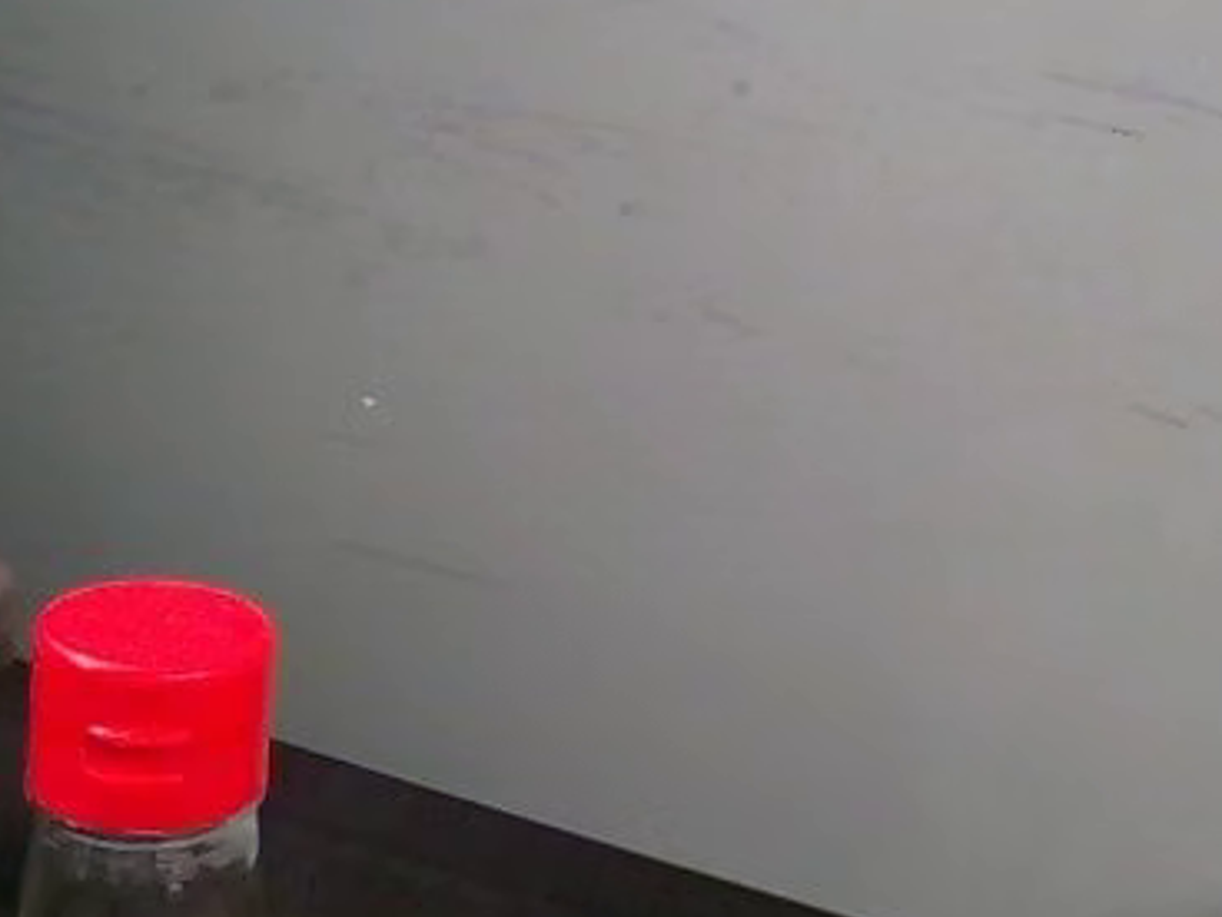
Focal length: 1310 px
What would you say the width of the red cap at [151, 669] is in cm? Round it.
Answer:
3
What's the camera's distance to the red cap at [151, 669] in cm? Round it.
Answer:
15
